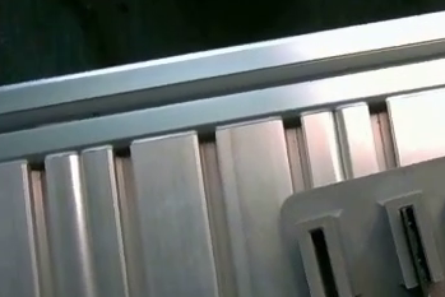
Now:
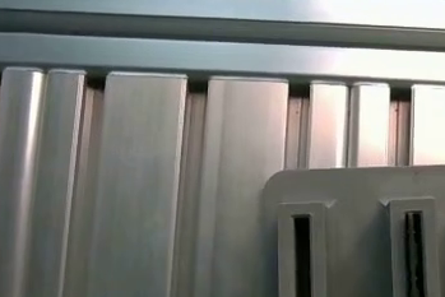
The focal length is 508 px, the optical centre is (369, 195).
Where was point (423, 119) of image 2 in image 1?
[401, 125]
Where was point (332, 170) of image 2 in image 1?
[333, 185]
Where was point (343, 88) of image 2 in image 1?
[328, 113]
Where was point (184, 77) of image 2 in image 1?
[193, 132]
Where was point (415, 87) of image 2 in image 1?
[388, 99]
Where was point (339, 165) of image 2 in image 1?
[339, 179]
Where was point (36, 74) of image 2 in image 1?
[72, 156]
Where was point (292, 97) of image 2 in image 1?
[287, 130]
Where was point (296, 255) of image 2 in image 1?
[318, 261]
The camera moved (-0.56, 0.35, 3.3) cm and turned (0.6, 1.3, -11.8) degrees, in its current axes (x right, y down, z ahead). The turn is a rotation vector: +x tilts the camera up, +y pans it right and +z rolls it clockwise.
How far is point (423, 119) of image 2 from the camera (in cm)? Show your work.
In image 1: (401, 125)
Lens distortion: small
Without the rotation = (401, 125) rotated by (-0.6, -1.3, 11.8) degrees = (403, 137)
Shift in x = 403 - 423 = -20 px
Pixels from centre = 403 - 369 = 34 px
Depth = (focal length * move right - pixels from centre * move ahead) / shift = (508 * (-0.56) - 34 * 3.3) / (-20) = (-284.48 - 112.2) / (-20) = -396.68 / (-20) = 19.8 cm
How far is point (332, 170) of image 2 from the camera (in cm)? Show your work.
In image 1: (333, 185)
Lens distortion: small
Without the rotation = (333, 185) rotated by (-0.6, -1.3, 11.8) degrees = (324, 182)
Shift in y = 182 - 170 = 12 px
Pixels from centre = 182 - 195 = -13 px
Depth = (focal length * move down - pixels from centre * move ahead) / shift = (508 * 0.35 - (-13) * 3.3) / 12 = (177.8 - (-42.9)) / 12 = 220.7 / 12 = 18.4 cm
